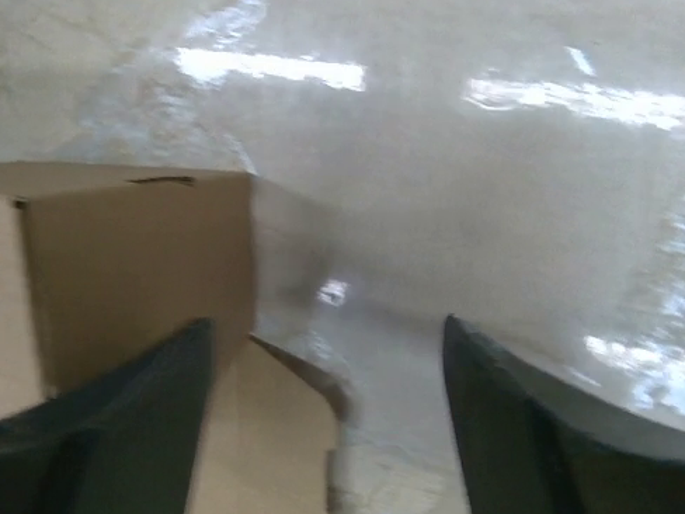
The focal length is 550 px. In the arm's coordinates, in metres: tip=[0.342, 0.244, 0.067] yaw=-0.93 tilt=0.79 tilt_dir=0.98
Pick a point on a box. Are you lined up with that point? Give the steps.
Box: pixel (25, 275)
Where the gripper would land if lowered vertically: (373, 294)
Error right in the picture ≈ -0.048 m
Error up in the picture ≈ 0.019 m
Picture right, in the arm's axes = (cos(yaw), sin(yaw)) = (cos(-0.93), sin(-0.93)) = (0.598, -0.802)
Picture up, in the arm's axes = (-sin(yaw), cos(yaw)) = (0.802, 0.598)
Move = error right × picture right + error up × picture up = -0.048 × (0.598, -0.802) + 0.019 × (0.802, 0.598) = (-0.013, 0.050) m
Goal = tip + move = (0.342, 0.244) + (-0.013, 0.050) = (0.329, 0.294) m
Distance to move = √((-0.013)² + 0.050²) = 0.052 m
Lined up (within 0.02 m)? 0.052 ≥ 0.02, so no
